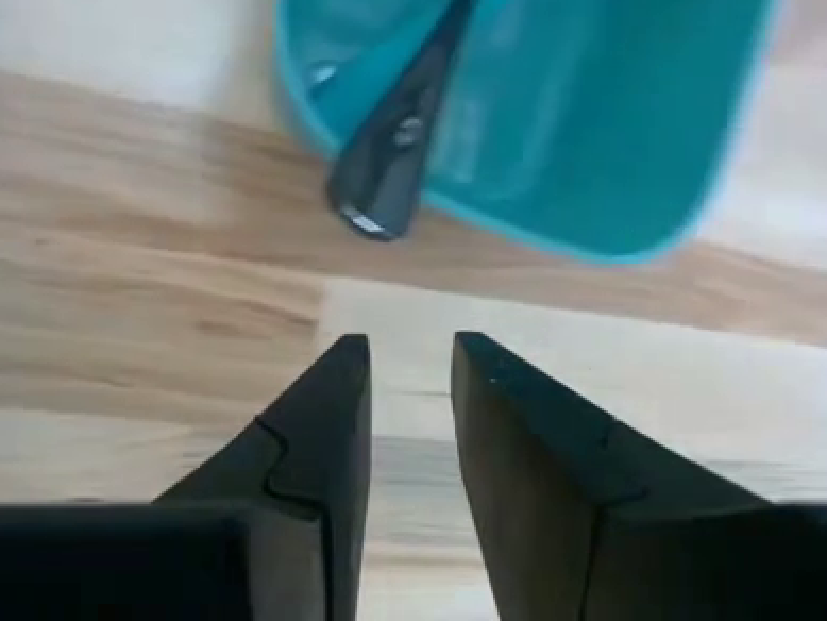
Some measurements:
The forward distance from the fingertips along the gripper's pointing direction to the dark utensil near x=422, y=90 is 39 mm.
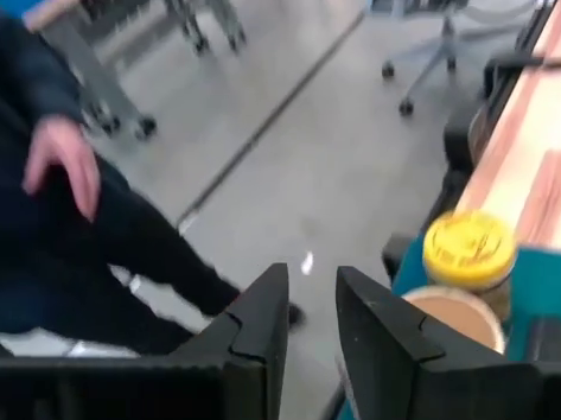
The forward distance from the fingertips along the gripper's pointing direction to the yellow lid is 105 mm.
